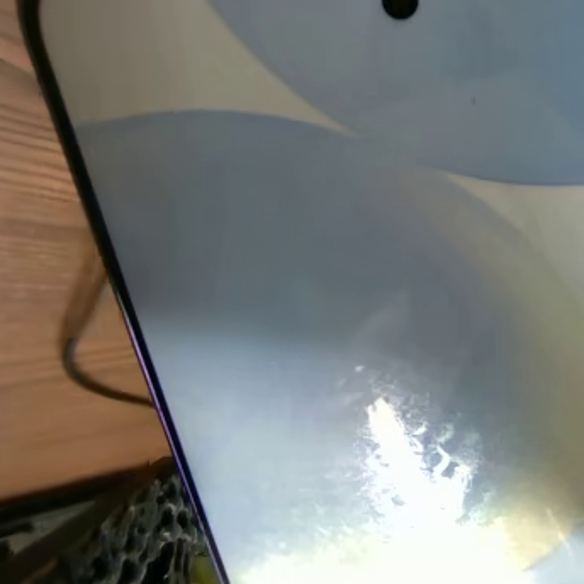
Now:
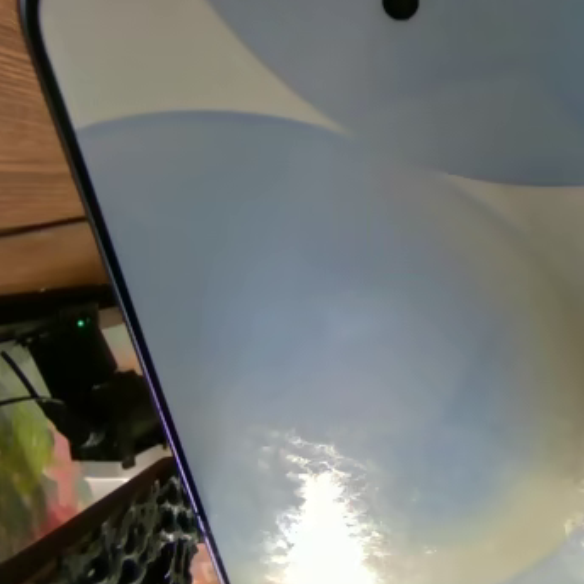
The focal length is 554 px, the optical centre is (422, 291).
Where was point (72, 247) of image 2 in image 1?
hidden
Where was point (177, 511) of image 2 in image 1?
on the gripper
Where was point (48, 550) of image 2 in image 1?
on the gripper
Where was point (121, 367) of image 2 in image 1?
hidden
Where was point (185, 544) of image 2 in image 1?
on the gripper
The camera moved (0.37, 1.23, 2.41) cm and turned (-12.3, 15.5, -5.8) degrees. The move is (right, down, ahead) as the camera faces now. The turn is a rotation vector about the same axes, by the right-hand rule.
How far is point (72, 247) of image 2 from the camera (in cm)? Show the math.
Same point in image 1: hidden, so can't triangulate
Estimated depth ~ 45.4 cm
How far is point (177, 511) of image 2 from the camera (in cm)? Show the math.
Same point in image 1: it moves with the camera, so can't triangulate
Estimated depth ~ 8.6 cm
